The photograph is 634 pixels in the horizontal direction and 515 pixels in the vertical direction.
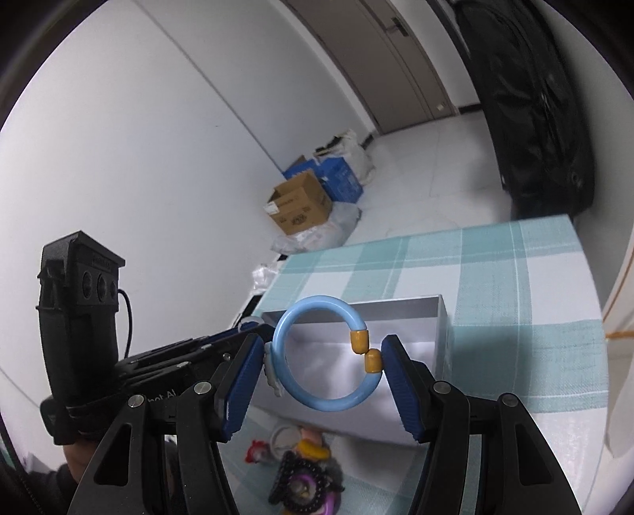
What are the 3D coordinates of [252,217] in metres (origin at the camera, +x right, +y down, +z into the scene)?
(-0.368, -0.294, 1.205)

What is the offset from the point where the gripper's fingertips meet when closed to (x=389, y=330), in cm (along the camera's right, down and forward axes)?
(5.4, 1.1, 6.9)

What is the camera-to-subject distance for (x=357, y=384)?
203 mm

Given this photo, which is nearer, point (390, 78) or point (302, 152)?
point (302, 152)

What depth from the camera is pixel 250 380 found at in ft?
0.31

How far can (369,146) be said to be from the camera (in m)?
2.09

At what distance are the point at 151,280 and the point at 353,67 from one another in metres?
2.38

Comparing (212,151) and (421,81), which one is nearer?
(212,151)

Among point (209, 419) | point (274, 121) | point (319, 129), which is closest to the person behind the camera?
point (209, 419)

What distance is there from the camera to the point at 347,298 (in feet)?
0.96

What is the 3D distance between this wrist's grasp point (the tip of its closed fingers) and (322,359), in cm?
12.6

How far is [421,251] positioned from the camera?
0.905 ft

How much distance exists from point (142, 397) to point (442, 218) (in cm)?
106.5

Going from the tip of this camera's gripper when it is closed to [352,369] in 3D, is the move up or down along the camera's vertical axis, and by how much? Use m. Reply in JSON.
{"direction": "down", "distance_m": 0.053}

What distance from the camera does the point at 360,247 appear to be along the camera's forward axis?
35.0 centimetres

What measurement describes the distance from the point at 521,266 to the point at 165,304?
3.643 ft

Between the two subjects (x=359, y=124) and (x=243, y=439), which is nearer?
(x=243, y=439)

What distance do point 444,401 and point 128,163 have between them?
1.19m

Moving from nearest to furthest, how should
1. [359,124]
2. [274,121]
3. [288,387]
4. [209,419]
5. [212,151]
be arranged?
[209,419] < [288,387] < [212,151] < [274,121] < [359,124]

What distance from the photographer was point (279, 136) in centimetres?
133.5

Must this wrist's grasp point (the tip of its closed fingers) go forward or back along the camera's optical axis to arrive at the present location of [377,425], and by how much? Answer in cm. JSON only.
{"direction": "forward", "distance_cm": 3.4}

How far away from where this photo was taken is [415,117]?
6.183ft

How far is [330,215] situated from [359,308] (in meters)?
1.06

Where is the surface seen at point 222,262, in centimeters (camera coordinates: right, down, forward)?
(-47.8, -5.7, 107.9)

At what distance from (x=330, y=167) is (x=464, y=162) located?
77.0 centimetres

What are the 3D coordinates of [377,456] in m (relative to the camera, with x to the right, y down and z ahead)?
(0.041, 0.139, 0.145)

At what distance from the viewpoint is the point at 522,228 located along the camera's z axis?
0.20 metres
